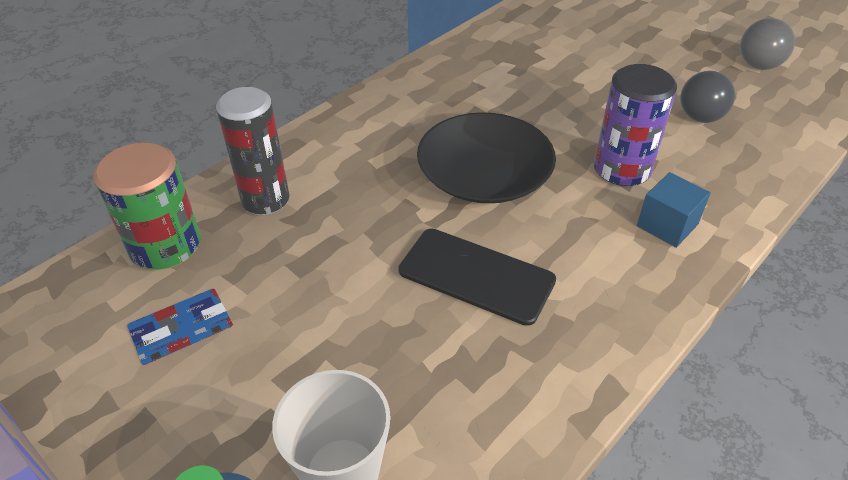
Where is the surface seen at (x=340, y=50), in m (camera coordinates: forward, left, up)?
(2.740, 0.326, 0.739)

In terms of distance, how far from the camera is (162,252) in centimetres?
68.9

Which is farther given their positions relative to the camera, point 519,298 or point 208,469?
point 519,298

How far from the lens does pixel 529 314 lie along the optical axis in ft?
2.157

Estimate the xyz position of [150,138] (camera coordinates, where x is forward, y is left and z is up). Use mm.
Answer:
(2362, 920, 341)

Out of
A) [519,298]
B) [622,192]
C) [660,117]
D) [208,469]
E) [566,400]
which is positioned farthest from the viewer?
[622,192]

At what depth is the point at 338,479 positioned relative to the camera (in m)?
0.479

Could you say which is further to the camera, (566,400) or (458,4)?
(458,4)

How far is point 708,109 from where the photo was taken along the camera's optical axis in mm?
836

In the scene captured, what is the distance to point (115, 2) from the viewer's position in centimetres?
301.7

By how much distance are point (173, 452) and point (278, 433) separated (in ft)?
0.431

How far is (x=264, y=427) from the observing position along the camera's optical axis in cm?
58.7

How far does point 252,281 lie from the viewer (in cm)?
69.8

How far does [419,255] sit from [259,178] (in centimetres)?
18.3

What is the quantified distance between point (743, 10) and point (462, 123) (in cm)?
54.0

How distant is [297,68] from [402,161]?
77.27 inches

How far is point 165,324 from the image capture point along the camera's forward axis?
0.661 metres
